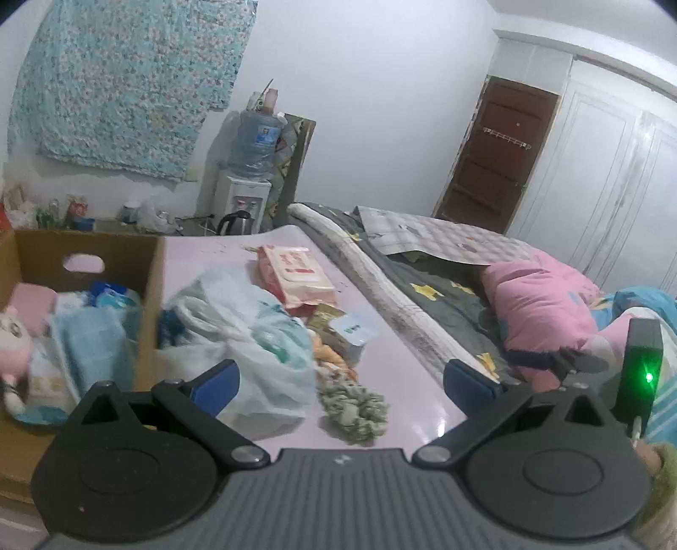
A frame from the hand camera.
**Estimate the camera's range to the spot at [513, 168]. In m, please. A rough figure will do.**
2.33 metres

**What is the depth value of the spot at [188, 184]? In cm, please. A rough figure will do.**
167 centimetres

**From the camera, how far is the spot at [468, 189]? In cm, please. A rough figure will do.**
268 centimetres

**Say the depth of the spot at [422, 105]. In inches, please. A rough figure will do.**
87 inches

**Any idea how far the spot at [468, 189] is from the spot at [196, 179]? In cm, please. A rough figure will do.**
230 centimetres

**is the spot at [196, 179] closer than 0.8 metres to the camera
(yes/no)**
No

